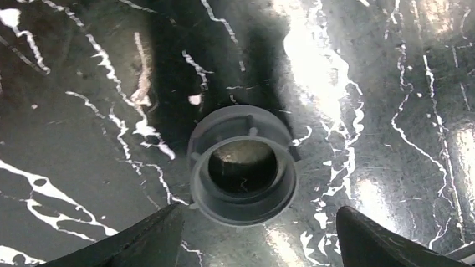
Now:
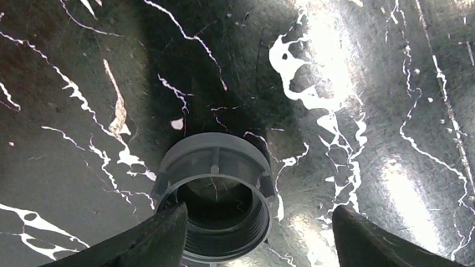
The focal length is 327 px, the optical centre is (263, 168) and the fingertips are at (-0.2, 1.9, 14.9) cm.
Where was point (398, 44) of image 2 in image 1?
[395, 42]
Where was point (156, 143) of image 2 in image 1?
[173, 116]
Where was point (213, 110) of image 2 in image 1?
[229, 89]
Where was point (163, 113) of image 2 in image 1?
[183, 88]
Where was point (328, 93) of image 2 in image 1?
[333, 81]
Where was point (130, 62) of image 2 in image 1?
[159, 37]
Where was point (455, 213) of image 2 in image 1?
[434, 203]
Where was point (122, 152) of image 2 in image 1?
[139, 123]
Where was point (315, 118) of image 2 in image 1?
[319, 103]
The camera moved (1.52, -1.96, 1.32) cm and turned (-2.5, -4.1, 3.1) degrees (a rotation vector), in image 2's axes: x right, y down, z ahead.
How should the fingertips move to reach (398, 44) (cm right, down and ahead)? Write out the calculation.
Same point in image 1: (395, 42)
Lens distortion: small
With the camera's turn undone = (395, 42) rotated by (2.5, 4.1, -3.1) degrees = (418, 13)
Parallax in y = 13 - 44 = -31 px
Pixels from centre = 13 - 168 = -155 px
Depth = (focal length × move down - pixels from centre × move ahead) / parallax = (327 × (-1.96) - (-155) × 1.32) / (-31) = (-640.92 - (-204.6)) / (-31) = -436.32 / (-31) = 14.1 cm
Right of the camera = (x - centre x) × depth / focal length = (398 - 263) × 14.1 / 327 = 5.8 cm
Down from the camera = (y - centre y) × depth / focal length = (44 - 168) × 14.1 / 327 = -5.3 cm
From the fingertips = (right, down, depth) - fingertips = (5.8, -5.3, 14.1) - (-0.2, 1.9, 14.9) = (6.0, -7.2, -0.8) cm
Would the fingertips close on that exact spot? no
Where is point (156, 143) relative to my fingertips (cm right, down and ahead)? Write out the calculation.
Same point in image 1: (173, 116)
Lens distortion: small
With the camera's turn undone = (173, 116) rotated by (2.5, 4.1, -3.1) degrees = (194, 107)
Parallax in x = 194 - 156 = 38 px
Pixels from centre = 194 - 263 = -69 px
Depth = (focal length × move right - pixels from centre × move ahead) / parallax = (327 × 1.52 - (-69) × 1.32) / 38 = (497.04 - (-91.08)) / 38 = 588.12 / 38 = 15.5 cm
Right of the camera = (x - centre x) × depth / focal length = (156 - 263) × 15.5 / 327 = -5.1 cm
Down from the camera = (y - centre y) × depth / focal length = (143 - 168) × 15.5 / 327 = -1.2 cm
From the fingertips = (right, down, depth) - fingertips = (-5.1, -1.2, 15.5) - (-0.2, 1.9, 14.9) = (-4.9, -3.1, 0.6) cm
Would the fingertips close on that exact spot? no
